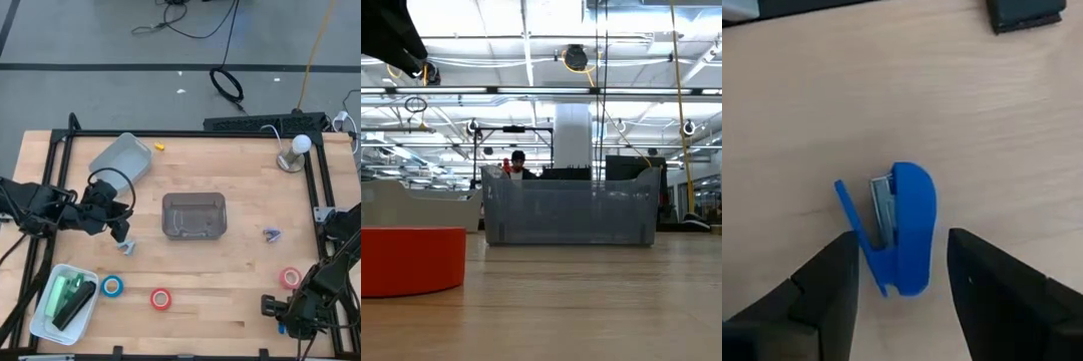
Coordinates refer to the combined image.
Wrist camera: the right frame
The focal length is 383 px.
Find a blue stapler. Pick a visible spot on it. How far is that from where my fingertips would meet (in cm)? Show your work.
Where the fingertips would meet: pixel (902, 244), depth ≈ 10.9 cm
Blue stapler: pixel (908, 206), depth ≈ 11.4 cm
Ahead = object depth − fingertip depth = 11.4 − 10.9 = 0.5 cm
Right of the fingertips ≈ 0.3 cm
Down from the fingertips ≈ -1.0 cm
Distance = √(ahead² + right² + down²) = √(0.5² + 0.3² + (-1.0)²) = 1.2 cm
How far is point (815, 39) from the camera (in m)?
0.133
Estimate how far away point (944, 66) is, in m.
0.134
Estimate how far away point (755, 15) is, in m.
0.130
